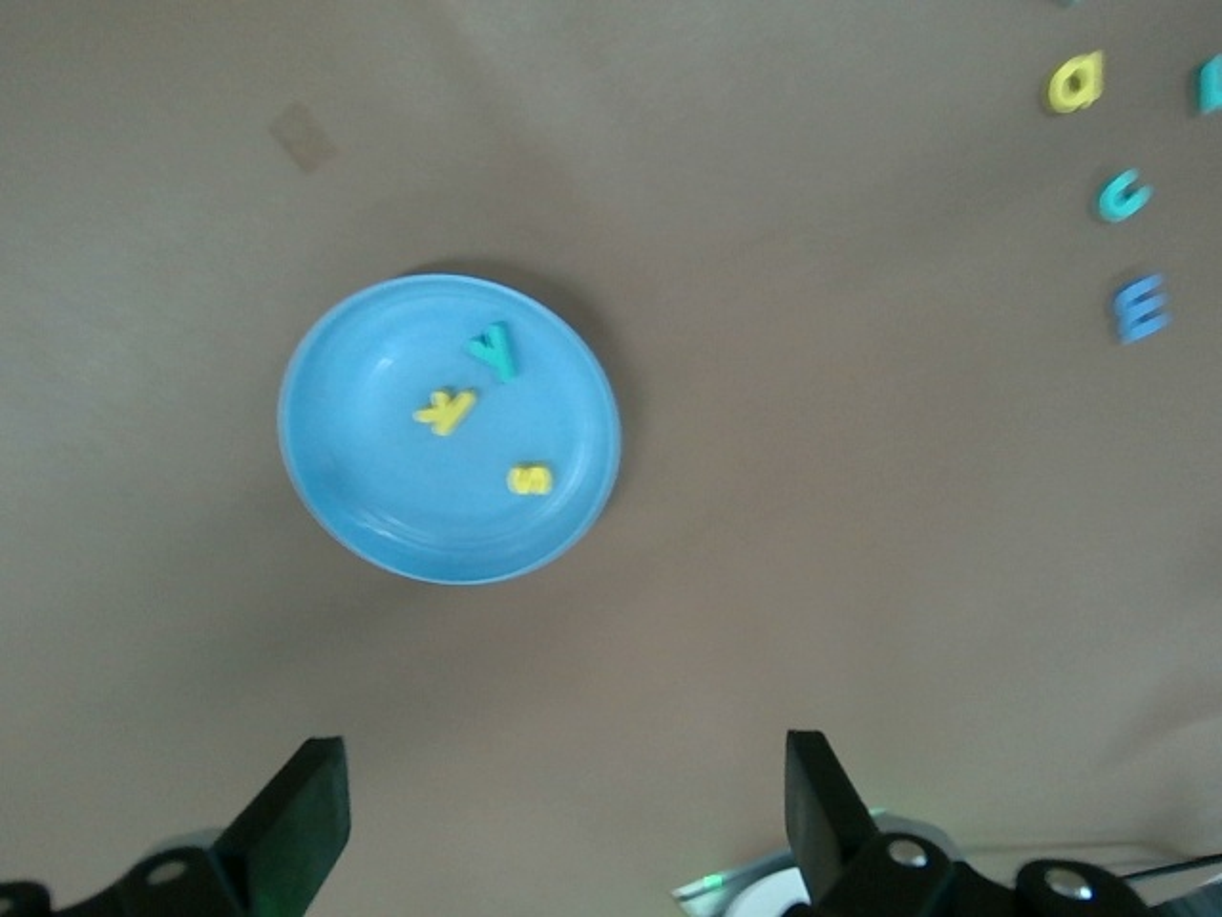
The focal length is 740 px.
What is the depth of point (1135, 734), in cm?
60.5
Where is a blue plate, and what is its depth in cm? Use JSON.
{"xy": [422, 501], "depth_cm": 47.5}
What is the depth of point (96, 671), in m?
0.519
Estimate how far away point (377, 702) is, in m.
0.544
